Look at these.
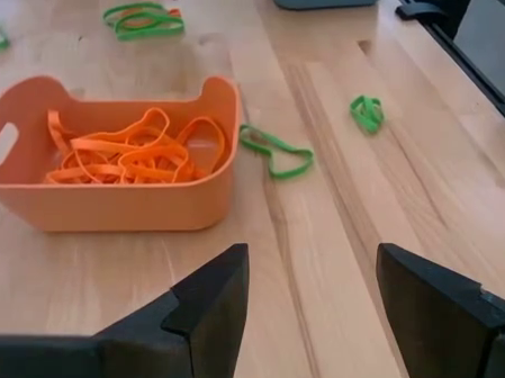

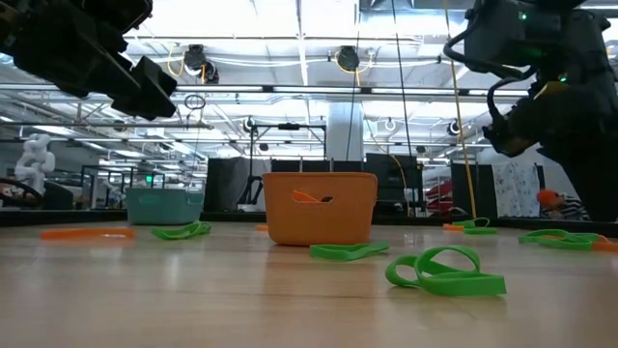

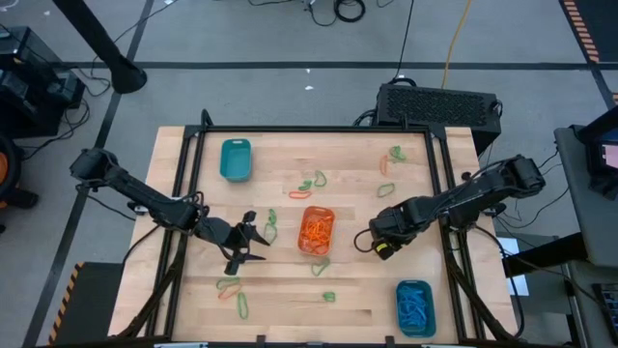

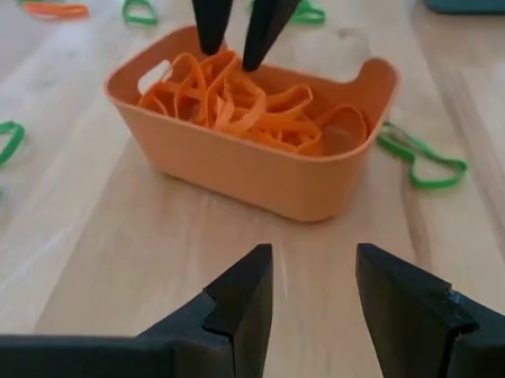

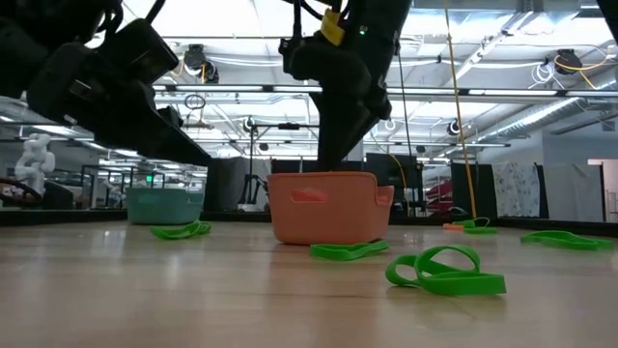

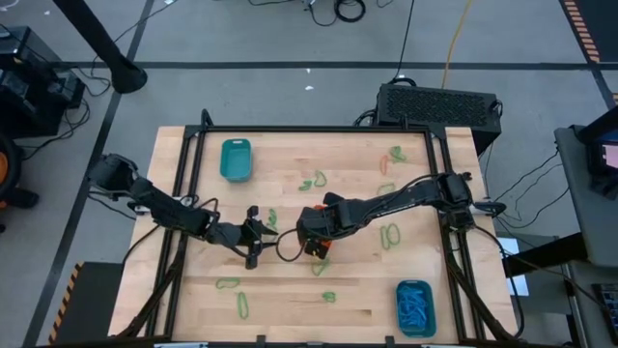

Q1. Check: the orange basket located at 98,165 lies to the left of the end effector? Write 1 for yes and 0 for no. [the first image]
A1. 1

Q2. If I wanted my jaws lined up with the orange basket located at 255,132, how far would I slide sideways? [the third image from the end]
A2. 2.5 cm left

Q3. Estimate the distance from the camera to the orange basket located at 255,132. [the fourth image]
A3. 21.2 cm

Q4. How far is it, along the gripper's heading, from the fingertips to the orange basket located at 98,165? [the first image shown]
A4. 13.8 cm

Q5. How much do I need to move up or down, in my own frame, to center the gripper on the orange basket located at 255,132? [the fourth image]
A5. 2.1 cm up

